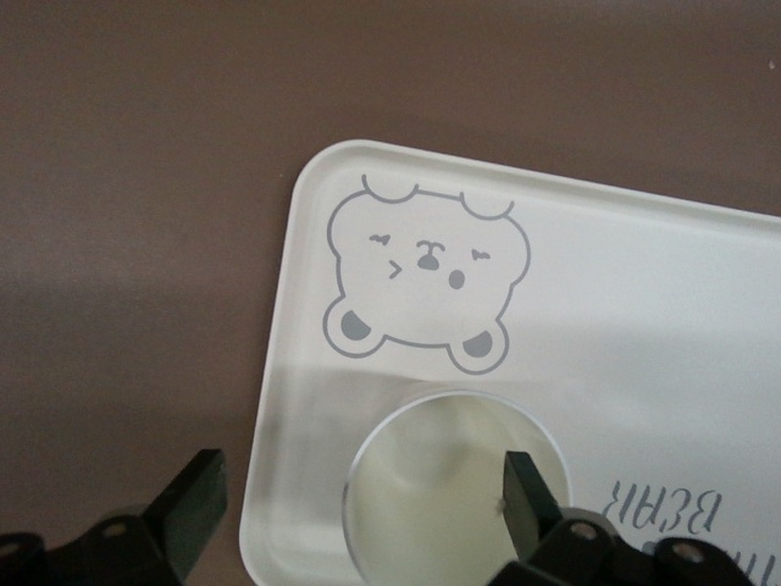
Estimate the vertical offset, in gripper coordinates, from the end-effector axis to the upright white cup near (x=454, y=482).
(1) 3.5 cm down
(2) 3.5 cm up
1

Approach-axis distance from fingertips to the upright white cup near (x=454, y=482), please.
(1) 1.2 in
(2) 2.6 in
2

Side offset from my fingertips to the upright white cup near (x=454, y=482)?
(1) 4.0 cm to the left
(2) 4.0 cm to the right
2

